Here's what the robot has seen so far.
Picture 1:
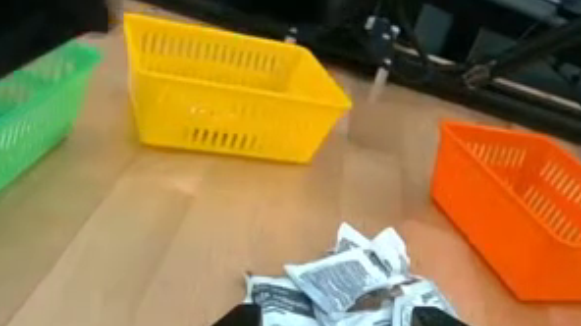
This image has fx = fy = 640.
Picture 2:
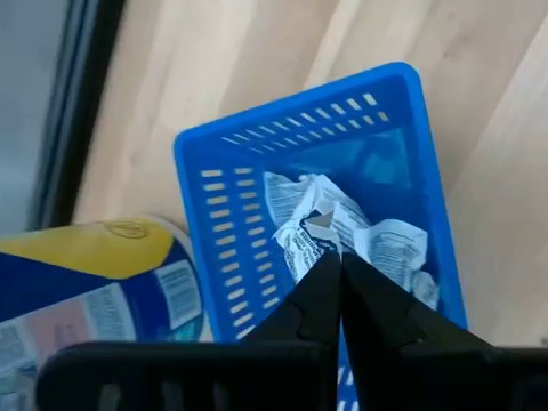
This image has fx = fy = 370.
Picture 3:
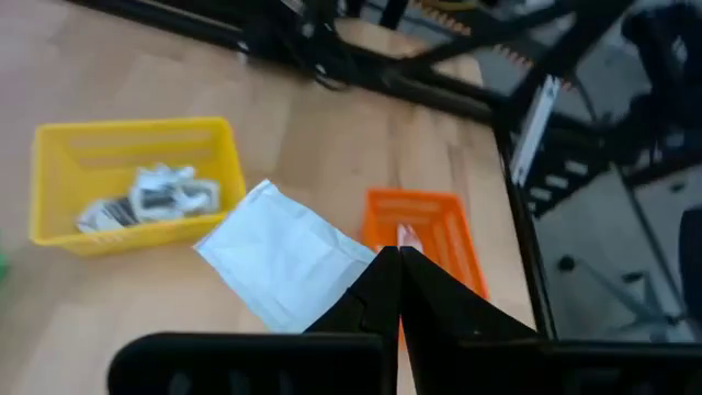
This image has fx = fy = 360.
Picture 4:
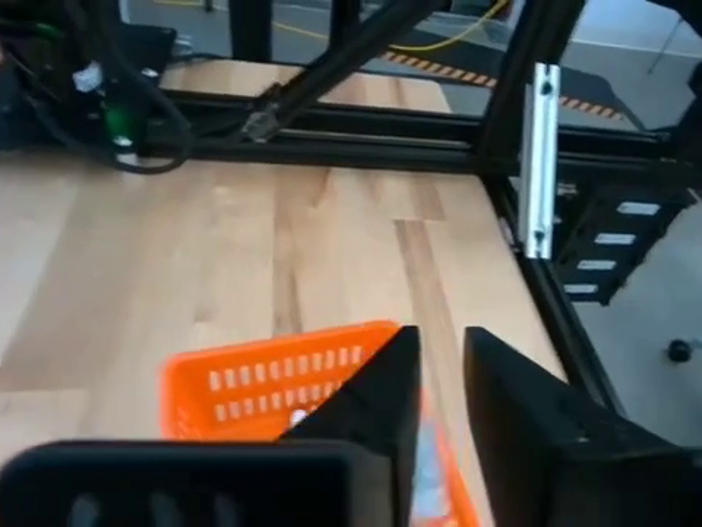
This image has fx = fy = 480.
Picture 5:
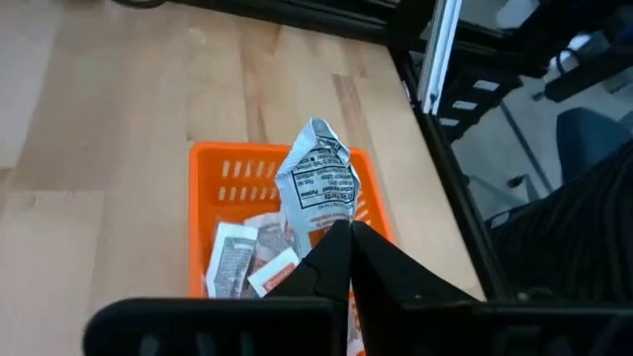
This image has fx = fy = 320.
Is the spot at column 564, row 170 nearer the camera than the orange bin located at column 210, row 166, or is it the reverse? orange bin located at column 210, row 166
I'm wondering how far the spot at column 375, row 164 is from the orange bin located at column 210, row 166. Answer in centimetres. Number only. 15.8
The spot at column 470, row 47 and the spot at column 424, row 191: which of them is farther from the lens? spot at column 470, row 47
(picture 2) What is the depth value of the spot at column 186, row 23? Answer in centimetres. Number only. 23.7
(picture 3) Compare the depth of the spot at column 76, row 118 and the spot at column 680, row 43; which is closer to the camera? spot at column 76, row 118
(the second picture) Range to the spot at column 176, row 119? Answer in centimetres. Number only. 24.6
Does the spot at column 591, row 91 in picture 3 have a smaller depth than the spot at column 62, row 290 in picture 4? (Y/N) N
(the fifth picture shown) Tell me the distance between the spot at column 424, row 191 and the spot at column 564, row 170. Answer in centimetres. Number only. 113.3
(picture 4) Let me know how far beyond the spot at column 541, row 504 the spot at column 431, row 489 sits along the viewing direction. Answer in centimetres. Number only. 14.6
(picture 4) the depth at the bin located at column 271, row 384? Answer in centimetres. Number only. 24.1
